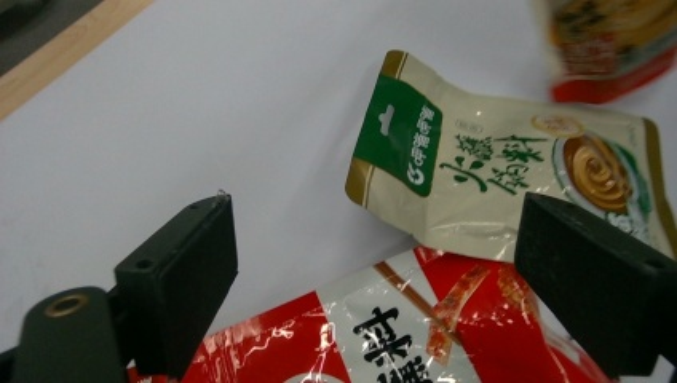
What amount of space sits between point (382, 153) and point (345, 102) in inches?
3.27

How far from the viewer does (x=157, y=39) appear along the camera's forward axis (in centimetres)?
30.4

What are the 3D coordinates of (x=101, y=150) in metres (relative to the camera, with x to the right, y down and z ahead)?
(-0.179, -0.031, 0.259)

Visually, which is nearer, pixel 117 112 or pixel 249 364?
pixel 249 364

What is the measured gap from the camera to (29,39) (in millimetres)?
1283

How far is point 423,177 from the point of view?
194 millimetres

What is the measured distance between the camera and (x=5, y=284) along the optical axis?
0.730 ft

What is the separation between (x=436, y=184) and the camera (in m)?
0.194

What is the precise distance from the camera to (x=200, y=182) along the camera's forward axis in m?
0.238

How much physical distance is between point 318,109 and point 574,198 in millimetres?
167

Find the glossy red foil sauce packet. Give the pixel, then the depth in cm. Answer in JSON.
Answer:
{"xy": [415, 335], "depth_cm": 17.1}

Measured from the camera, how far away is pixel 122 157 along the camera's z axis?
255 mm

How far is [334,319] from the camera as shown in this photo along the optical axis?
184 mm

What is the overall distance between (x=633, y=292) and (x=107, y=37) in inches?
17.06

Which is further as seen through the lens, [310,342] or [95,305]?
[310,342]

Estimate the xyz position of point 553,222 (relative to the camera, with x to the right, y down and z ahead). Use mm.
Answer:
(51, 7, 82)

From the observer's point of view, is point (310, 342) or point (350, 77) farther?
point (350, 77)

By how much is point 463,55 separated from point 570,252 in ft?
0.718
